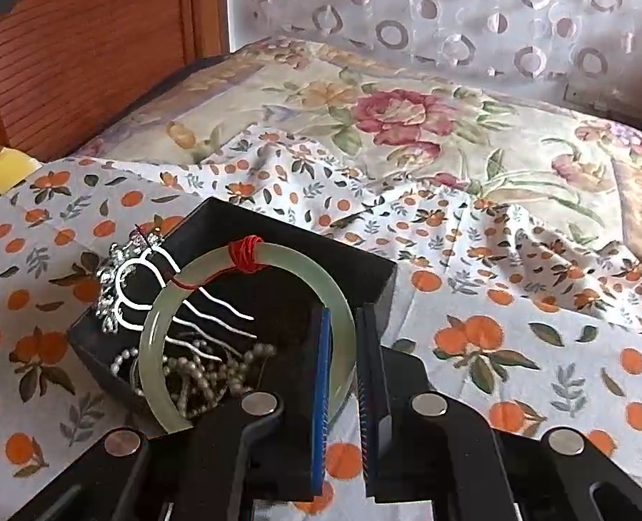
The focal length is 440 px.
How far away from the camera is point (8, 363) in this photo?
0.779ft

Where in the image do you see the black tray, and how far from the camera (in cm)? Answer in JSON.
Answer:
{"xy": [345, 260], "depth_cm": 23.8}

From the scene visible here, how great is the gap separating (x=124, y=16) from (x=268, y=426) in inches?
46.81

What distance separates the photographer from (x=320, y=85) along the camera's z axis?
3.784 ft

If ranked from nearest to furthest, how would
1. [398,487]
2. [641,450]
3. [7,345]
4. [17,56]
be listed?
[398,487] < [641,450] < [7,345] < [17,56]

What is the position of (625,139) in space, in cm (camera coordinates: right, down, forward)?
(84.8, -31.5, 97.9)

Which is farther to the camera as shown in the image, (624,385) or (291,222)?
(291,222)

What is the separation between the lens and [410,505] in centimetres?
19.0

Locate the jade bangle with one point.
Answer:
(288, 260)

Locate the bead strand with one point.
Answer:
[210,371]

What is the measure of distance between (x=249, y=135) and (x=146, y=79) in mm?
442

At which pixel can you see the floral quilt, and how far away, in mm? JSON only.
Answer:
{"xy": [417, 113], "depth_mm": 1049}

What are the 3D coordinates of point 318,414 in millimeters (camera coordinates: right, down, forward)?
(-1, 30, 83)

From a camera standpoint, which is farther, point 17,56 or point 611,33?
point 611,33

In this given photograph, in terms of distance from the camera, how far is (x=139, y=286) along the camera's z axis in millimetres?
228

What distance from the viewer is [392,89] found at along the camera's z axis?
45.17 inches

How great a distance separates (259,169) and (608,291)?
577 millimetres

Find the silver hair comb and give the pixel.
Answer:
(146,292)

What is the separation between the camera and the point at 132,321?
22.1 centimetres

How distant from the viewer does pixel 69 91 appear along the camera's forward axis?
34.39 inches

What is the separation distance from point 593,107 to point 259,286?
1979 millimetres

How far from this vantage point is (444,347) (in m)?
0.257
